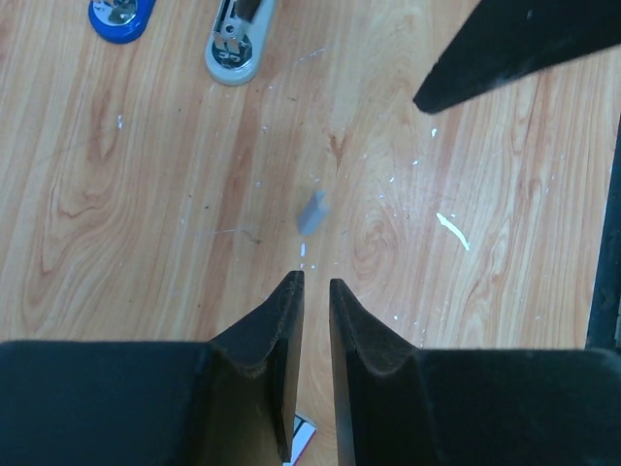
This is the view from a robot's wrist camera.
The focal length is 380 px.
pixel (352,65) range from camera: 27cm
pixel (271,185) range from camera: 26cm
pixel (518,369) range from camera: 3cm
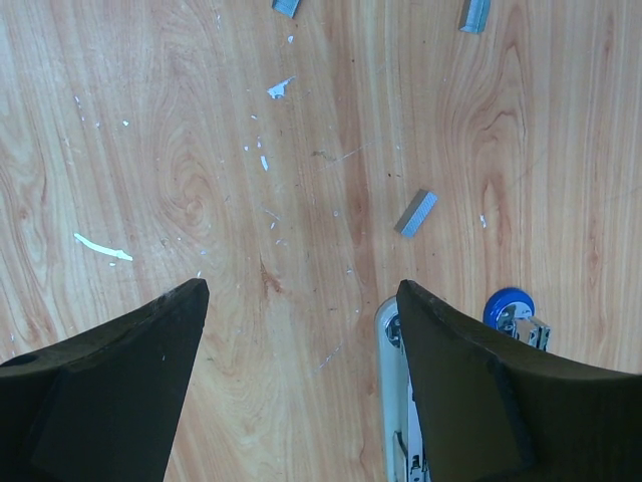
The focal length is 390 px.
pixel (625,245) range from camera: 29cm
pixel (368,402) range from camera: 29cm
pixel (238,60) range from camera: 22cm
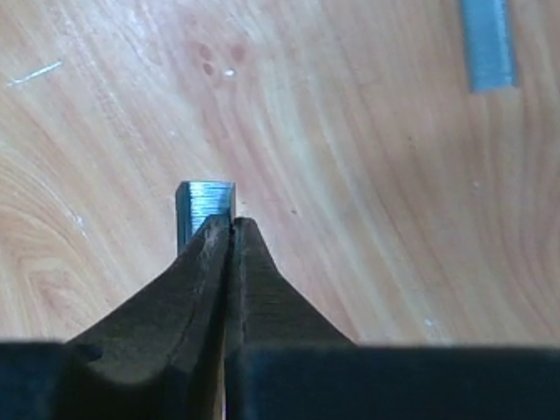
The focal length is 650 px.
pixel (519,96) range from camera: 20cm
pixel (271,221) range from camera: 22cm
pixel (296,226) range from camera: 22cm
